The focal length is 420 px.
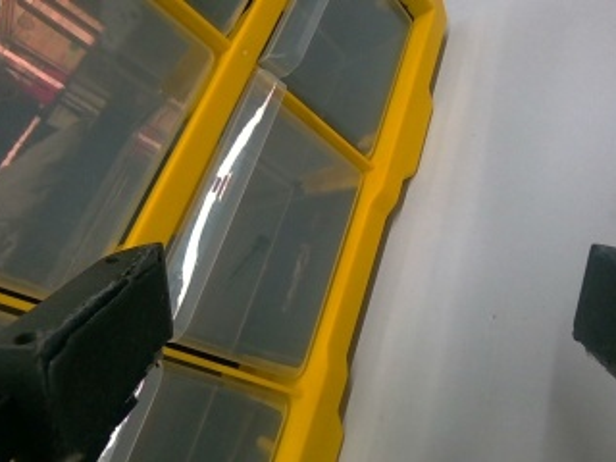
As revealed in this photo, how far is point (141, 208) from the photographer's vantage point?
0.153m

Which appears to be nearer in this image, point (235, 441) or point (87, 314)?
point (87, 314)

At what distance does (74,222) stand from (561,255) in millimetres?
175

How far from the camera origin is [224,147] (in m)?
0.167

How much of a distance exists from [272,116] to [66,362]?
0.134 m

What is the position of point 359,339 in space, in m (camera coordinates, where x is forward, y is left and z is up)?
(0.212, -0.026, -0.056)

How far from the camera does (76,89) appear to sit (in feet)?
0.463

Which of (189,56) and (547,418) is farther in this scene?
(189,56)

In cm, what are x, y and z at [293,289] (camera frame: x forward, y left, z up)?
(19.2, 0.6, -2.7)

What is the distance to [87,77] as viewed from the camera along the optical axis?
0.143 m

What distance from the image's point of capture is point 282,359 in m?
0.185

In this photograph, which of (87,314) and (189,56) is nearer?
(87,314)

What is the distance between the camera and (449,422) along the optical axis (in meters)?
0.158

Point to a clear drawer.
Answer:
(274,251)

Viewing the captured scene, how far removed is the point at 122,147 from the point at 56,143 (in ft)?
0.064

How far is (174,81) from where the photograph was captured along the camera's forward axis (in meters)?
0.163

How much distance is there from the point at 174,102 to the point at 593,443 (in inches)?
7.25

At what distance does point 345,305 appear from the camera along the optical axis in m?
0.202
